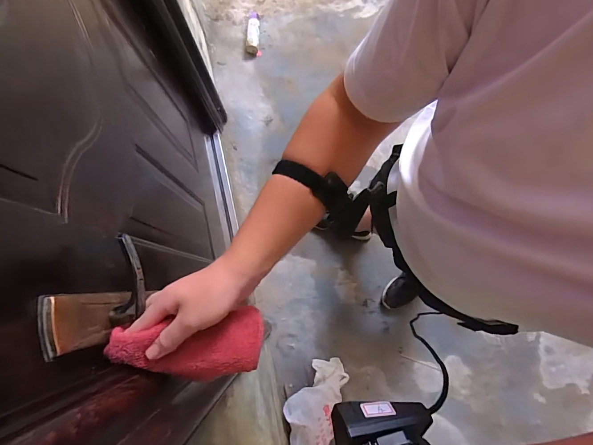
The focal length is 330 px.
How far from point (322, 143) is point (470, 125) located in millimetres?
160

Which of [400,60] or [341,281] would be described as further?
[341,281]

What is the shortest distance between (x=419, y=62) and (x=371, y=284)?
134.0 cm

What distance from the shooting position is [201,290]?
0.361 metres

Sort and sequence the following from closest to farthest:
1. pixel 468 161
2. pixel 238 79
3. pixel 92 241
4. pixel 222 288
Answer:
pixel 468 161 < pixel 222 288 < pixel 92 241 < pixel 238 79

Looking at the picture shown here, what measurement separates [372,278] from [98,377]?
132.2 centimetres

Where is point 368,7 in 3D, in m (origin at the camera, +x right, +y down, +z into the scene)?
(0.400, -1.188, 1.807)

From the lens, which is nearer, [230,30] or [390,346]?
[390,346]

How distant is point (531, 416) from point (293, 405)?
3.495ft

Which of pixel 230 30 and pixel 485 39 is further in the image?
pixel 230 30

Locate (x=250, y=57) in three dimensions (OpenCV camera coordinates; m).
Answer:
(-0.244, -0.884, 1.746)

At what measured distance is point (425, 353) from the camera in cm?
146.4

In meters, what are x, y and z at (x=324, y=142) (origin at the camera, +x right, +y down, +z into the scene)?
(0.032, -0.090, 0.368)

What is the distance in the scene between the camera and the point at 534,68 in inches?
7.70

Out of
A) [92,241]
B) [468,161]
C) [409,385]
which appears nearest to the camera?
[468,161]

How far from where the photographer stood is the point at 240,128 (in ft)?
5.523

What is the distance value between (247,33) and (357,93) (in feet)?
5.492

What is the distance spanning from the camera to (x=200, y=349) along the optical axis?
0.380 metres

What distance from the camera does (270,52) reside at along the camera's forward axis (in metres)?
1.766

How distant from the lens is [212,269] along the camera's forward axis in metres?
0.375

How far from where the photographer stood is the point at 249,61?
174.5 cm

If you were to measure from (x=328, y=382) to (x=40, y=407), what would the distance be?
1.318 meters

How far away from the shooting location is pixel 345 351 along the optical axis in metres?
1.491
